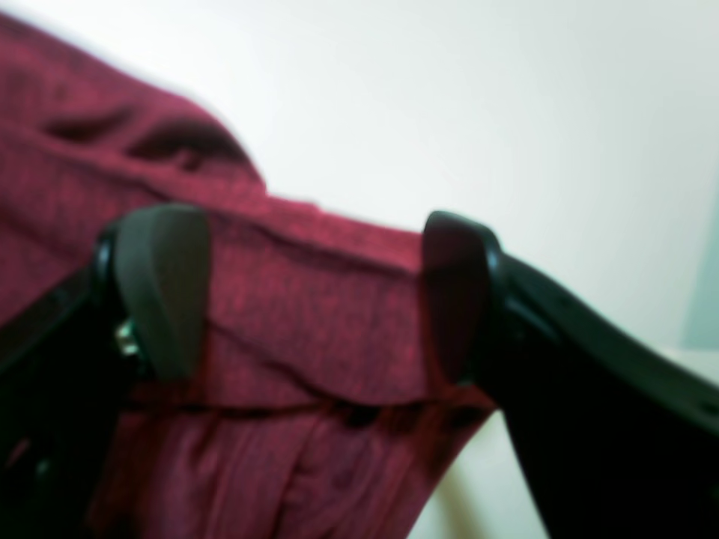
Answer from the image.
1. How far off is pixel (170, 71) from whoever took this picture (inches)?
approximately 5.1 inches
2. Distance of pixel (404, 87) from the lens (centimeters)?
approximately 17.5 centimeters
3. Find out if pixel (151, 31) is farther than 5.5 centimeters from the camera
yes
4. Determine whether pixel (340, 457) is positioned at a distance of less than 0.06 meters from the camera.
no
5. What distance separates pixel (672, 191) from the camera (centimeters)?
approximately 25.5 centimeters
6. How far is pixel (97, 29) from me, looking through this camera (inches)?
approximately 4.9 inches
